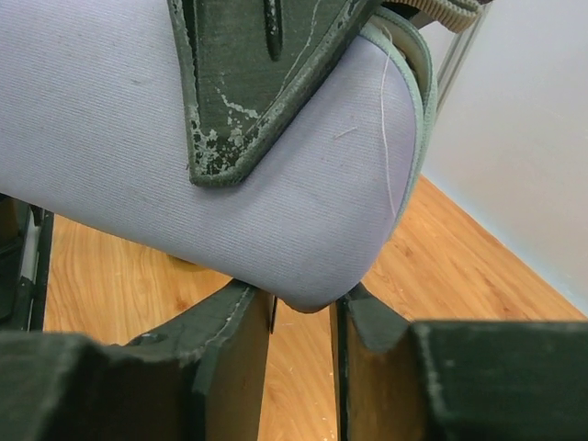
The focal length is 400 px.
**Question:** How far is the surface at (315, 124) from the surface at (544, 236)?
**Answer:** Around 714 mm.

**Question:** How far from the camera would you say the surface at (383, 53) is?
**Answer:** Around 91 mm.

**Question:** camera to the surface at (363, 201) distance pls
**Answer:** Roughly 95 mm.

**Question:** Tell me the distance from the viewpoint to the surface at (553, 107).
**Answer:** That's 648 mm.

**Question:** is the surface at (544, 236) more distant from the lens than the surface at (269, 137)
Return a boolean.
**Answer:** True

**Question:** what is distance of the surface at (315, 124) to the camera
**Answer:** 95 mm, roughly.

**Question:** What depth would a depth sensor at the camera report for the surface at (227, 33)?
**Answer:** It's about 95 mm away.

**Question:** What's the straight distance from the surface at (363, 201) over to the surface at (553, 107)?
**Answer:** approx 726 mm

